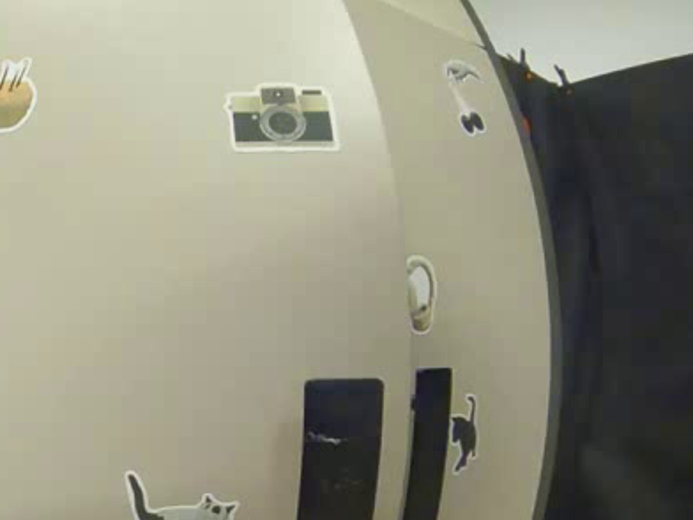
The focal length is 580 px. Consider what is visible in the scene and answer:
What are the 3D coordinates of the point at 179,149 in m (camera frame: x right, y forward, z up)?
(-0.087, 0.299, 0.070)

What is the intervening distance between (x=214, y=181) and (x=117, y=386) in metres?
0.14

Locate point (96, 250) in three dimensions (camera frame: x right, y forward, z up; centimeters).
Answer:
(-12.5, 26.5, 0.7)

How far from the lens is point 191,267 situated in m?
0.28

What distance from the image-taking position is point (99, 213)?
0.27 m

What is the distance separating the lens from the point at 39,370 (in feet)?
0.78

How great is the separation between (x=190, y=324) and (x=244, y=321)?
1.16 inches

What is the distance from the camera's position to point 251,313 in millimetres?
293

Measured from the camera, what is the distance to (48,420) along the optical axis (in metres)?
0.23

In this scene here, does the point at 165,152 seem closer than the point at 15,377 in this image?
No

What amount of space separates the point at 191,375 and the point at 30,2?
0.915ft

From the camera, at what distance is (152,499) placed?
250 millimetres

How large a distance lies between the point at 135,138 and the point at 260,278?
0.357 ft

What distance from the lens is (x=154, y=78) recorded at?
1.005 feet

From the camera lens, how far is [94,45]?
0.977 ft

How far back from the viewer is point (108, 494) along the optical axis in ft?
0.79

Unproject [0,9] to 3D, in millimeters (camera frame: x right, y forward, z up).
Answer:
(-185, 280, 192)

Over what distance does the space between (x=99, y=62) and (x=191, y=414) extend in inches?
9.14

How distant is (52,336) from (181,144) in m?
0.14
